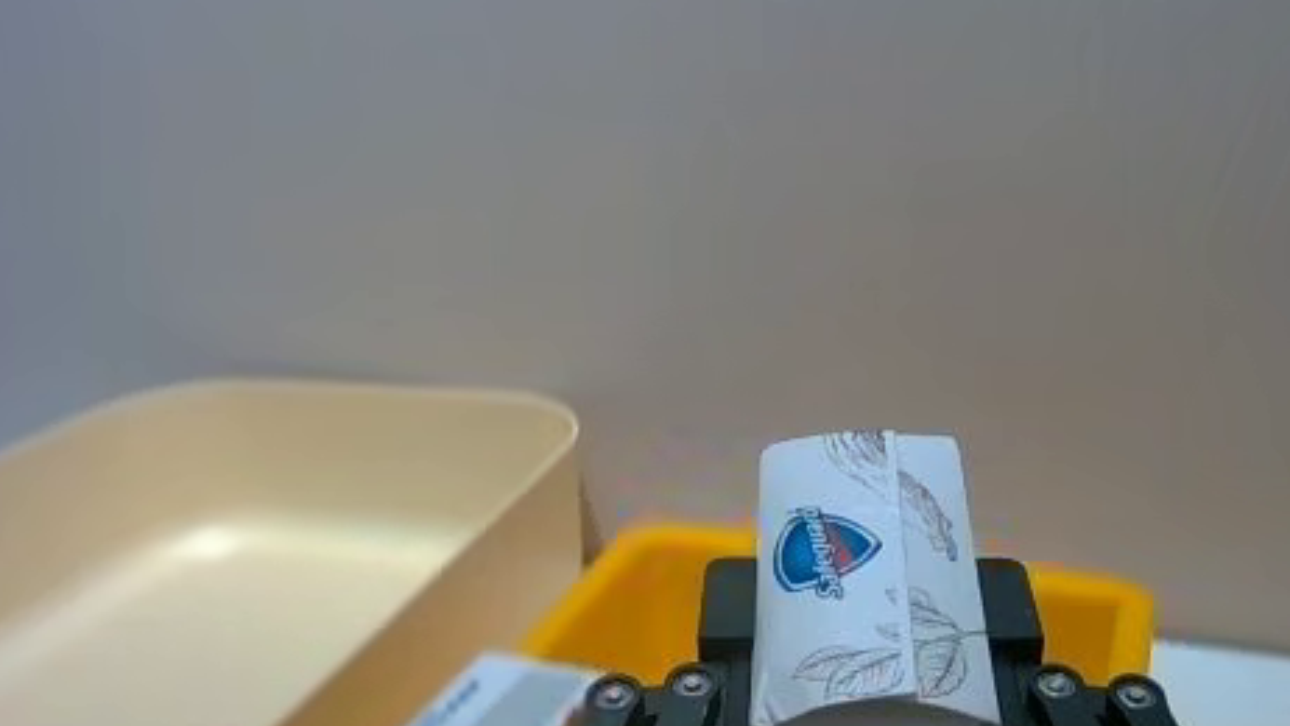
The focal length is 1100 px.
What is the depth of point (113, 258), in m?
0.552
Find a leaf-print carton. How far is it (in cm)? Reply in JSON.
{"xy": [872, 677], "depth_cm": 14.5}
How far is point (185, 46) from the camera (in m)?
0.487
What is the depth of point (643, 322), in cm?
46.3
